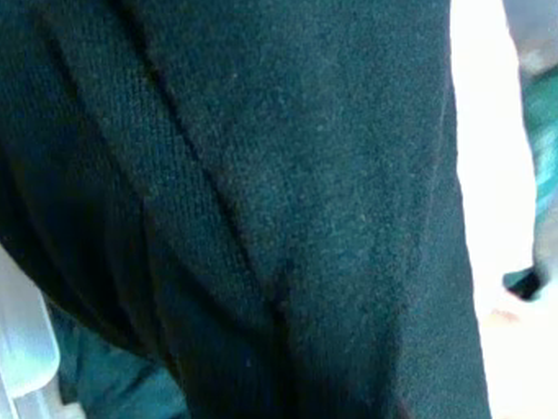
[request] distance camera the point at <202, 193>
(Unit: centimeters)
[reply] It's roughly 6.2 centimeters from the lens.
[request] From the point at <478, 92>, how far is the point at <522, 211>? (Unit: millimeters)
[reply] It's about 62 millimeters.
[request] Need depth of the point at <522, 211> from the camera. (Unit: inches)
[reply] It's roughly 10.2 inches from the lens.
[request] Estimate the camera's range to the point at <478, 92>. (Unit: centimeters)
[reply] About 25.5 centimeters from the camera.
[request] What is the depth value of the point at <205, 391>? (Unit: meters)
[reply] Approximately 0.067 meters.
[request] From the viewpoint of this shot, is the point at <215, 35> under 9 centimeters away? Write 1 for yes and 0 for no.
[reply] 1
